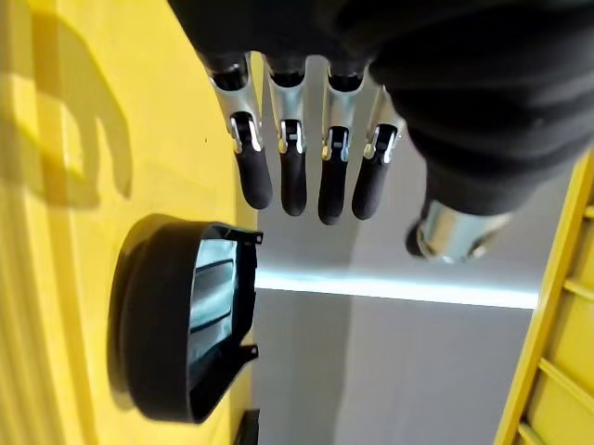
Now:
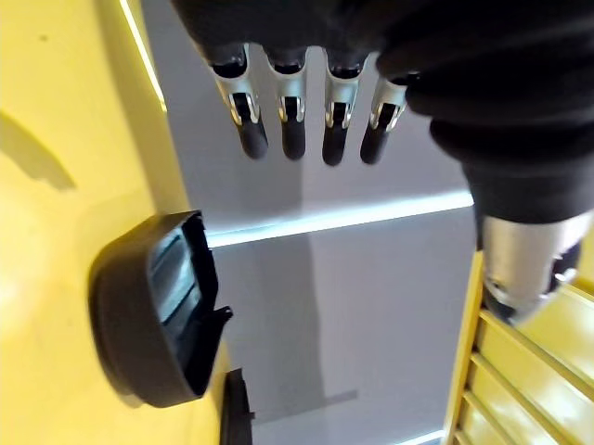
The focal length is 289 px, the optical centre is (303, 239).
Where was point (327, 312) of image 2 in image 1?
[354, 381]
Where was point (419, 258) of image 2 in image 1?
[463, 349]
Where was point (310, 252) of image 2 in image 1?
[349, 315]
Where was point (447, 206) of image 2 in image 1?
[503, 301]
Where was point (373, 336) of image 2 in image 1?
[400, 423]
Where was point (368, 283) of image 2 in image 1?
[403, 361]
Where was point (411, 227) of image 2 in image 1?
[459, 314]
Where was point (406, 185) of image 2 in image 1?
[460, 271]
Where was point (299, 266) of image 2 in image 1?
[336, 326]
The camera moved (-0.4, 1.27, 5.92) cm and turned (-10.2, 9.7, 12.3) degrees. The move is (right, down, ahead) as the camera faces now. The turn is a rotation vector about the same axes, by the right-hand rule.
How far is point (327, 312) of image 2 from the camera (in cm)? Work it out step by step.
In image 1: (354, 381)
Lens distortion: small
Without the rotation = (354, 381) rotated by (10.2, -9.7, -12.3) degrees = (324, 312)
Shift in x = 324 - 327 = -3 px, too small to triangulate
Estimated depth ≈ 97.8 cm
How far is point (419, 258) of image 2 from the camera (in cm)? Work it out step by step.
In image 1: (463, 349)
Lens distortion: small
Without the rotation = (463, 349) rotated by (10.2, -9.7, -12.3) degrees = (412, 261)
Shift in x = 412 - 419 = -7 px, too small to triangulate
Estimated depth ≈ 99.0 cm
